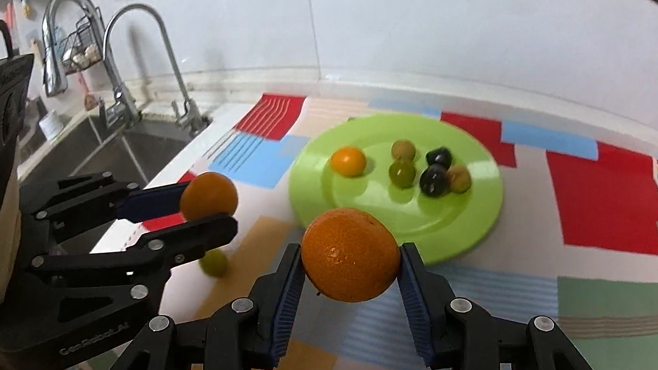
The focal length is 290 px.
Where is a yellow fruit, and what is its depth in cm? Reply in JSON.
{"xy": [347, 160], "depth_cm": 30.0}
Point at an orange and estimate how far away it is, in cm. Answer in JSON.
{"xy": [350, 255], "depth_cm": 10.2}
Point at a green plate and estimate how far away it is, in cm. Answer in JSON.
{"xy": [444, 226], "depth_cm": 24.9}
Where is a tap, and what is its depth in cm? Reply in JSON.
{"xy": [191, 120], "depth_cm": 45.4}
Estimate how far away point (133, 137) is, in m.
0.512
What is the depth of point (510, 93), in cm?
34.2
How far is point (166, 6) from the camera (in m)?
0.420
